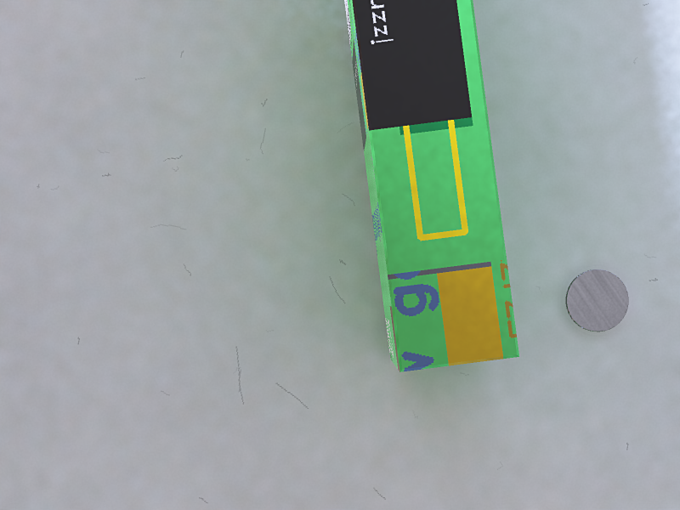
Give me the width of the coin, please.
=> 2.3 centimeters or so.
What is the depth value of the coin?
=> Depth: 51.6 centimeters.
